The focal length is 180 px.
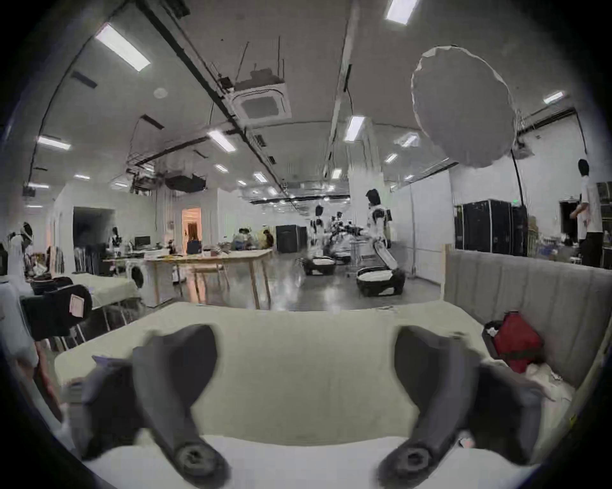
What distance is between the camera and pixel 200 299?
2.560 metres

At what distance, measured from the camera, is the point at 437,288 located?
229.6cm

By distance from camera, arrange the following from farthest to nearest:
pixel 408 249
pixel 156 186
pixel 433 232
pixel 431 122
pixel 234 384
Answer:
1. pixel 156 186
2. pixel 408 249
3. pixel 433 232
4. pixel 431 122
5. pixel 234 384

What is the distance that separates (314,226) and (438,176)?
2.628 meters

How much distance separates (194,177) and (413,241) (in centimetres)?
751.5

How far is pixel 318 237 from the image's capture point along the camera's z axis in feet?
12.791

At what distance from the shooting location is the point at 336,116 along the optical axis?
13.484 ft

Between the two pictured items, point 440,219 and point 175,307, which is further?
point 440,219

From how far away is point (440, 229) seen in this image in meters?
2.285

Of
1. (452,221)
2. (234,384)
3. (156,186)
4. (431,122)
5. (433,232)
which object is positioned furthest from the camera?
(156,186)

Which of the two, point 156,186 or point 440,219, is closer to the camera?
point 440,219

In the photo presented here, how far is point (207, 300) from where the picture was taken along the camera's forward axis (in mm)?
2575

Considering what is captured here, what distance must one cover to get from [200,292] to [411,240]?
160.52 inches

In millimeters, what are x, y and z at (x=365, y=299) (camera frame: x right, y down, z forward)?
(824, 754, 2359)

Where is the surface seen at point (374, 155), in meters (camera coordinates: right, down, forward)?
(2.375, -3.127, 5.558)

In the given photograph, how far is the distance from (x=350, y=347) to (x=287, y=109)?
363.3cm

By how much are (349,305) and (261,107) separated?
3.539m

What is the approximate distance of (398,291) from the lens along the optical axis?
229.6 centimetres

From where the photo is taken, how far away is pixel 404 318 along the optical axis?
2.758ft

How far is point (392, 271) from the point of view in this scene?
2378 millimetres

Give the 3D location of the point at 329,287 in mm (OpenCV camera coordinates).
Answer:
(404, 746, 3058)

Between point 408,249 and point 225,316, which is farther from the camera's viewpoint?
point 408,249

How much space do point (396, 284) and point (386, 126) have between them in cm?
627.7
